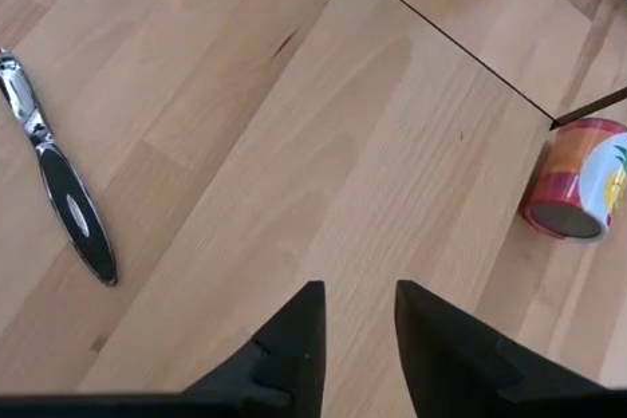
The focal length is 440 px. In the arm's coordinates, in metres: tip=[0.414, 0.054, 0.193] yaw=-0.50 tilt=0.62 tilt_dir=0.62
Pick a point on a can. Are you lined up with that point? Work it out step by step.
Can: at (570, 205)
Spot straight below the gripper: (250, 312)
Offset right in the picture: about 0.232 m
Offset up in the picture: about 0.080 m
Picture right, in the arm's axes = (cos(yaw), sin(yaw)) = (cos(-0.50), sin(-0.50)) = (0.878, -0.479)
Picture up, in the arm's axes = (-sin(yaw), cos(yaw)) = (0.479, 0.878)
Move = offset right * picture right + offset up * picture up = 0.232 * (0.878, -0.479) + 0.080 * (0.479, 0.878) = (0.242, -0.041) m
Goal = tip + move = (0.414, 0.054) + (0.242, -0.041) = (0.656, 0.013) m
Length of the move = sqrt(0.242^2 + (-0.041)^2) = 0.245 m
Lined up (within 0.02 m)? 0.245 >= 0.02, so no
